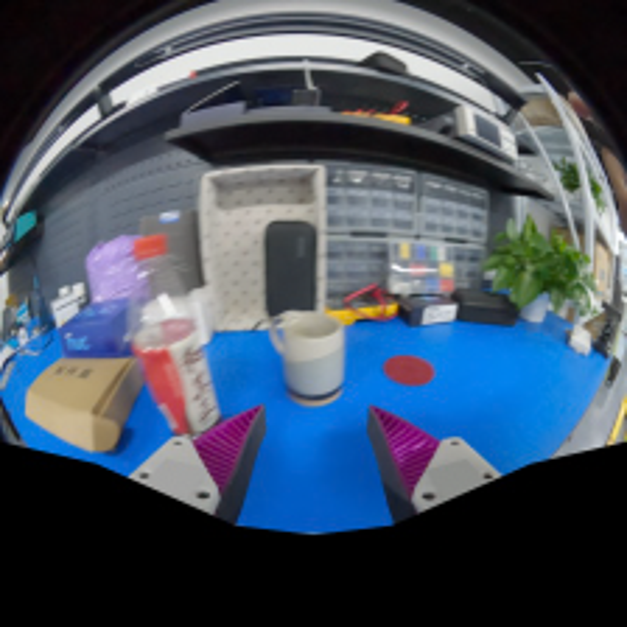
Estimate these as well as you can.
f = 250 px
[request] How wide does the hand have to open to take the cup? I need it in cm. Just the number.
[reply] 7.7
[request] So how far away from us is the cup in this picture? I need it in cm. Just the number.
[reply] 28.4
[request] between the blue worktop and the red disc which is further from camera
[reply] red disc
